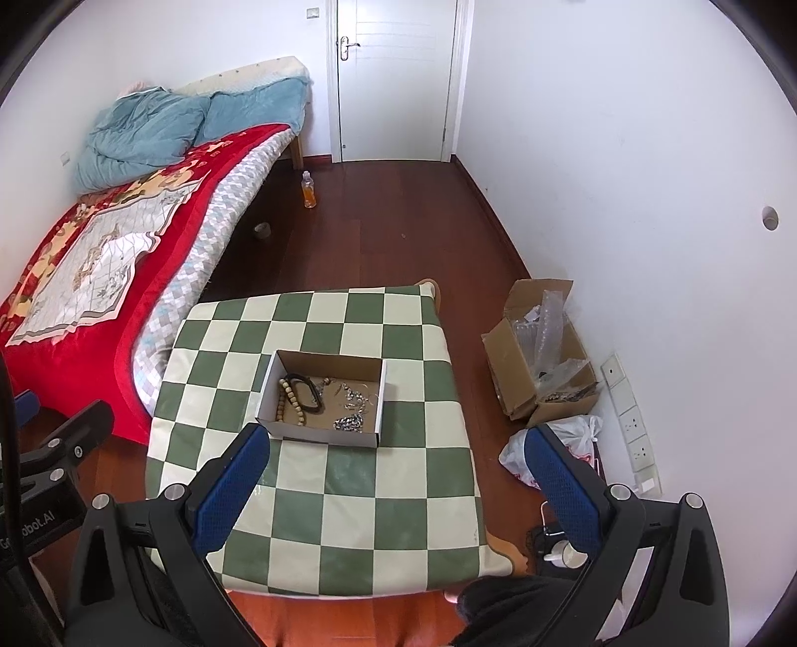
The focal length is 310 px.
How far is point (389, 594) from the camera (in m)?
0.325
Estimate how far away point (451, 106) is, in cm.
177.7
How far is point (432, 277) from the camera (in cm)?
134.9
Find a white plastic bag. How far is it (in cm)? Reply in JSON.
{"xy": [577, 432], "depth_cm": 71.0}
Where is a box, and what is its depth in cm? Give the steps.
Pixel: (361, 374)
Edge pixels: (262, 393), (382, 403)
Size in the image = √((382 - 262)² + (403 - 393)²) = 120 px
True size ≈ 19.5 cm
Distance from the camera = focal length × true size / size in the image = 310 × 19.5 / 120 = 50.4 cm
